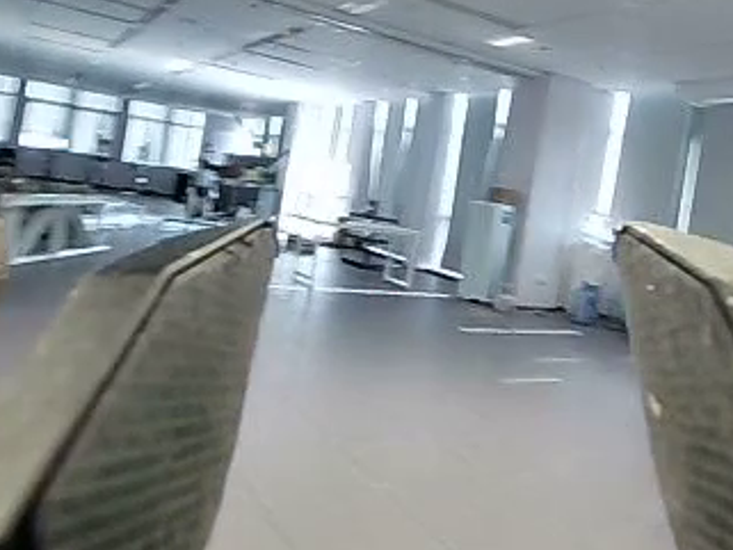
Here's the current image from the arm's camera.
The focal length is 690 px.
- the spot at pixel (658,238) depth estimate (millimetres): 79
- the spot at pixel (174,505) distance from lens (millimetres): 73
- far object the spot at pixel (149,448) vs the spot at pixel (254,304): spot at pixel (254,304)
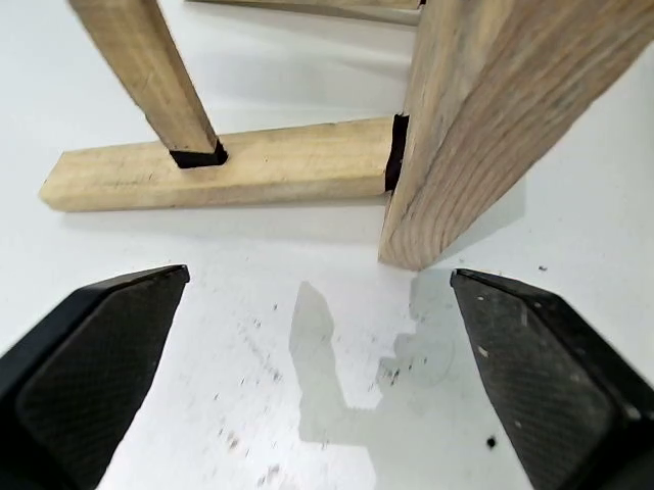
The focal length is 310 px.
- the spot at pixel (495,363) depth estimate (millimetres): 77
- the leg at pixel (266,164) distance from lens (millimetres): 162
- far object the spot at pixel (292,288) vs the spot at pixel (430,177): spot at pixel (292,288)
